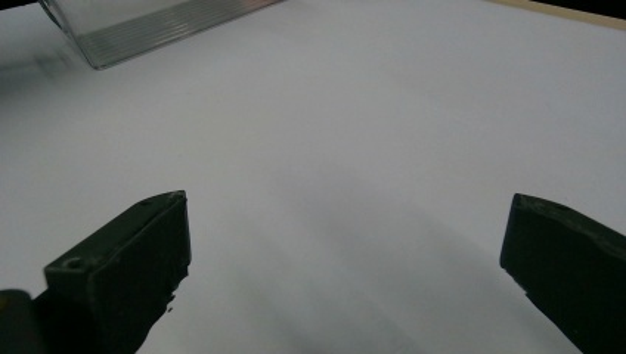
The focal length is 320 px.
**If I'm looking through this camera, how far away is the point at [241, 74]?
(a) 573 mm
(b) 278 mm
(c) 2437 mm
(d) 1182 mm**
b

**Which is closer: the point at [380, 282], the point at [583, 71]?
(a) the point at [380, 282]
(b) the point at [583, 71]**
a

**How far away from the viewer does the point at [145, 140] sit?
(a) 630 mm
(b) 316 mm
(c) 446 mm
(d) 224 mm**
d

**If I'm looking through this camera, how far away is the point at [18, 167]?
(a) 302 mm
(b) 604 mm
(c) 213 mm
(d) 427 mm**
c

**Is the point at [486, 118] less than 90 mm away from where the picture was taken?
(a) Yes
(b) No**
b

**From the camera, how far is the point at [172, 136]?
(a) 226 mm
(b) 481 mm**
a

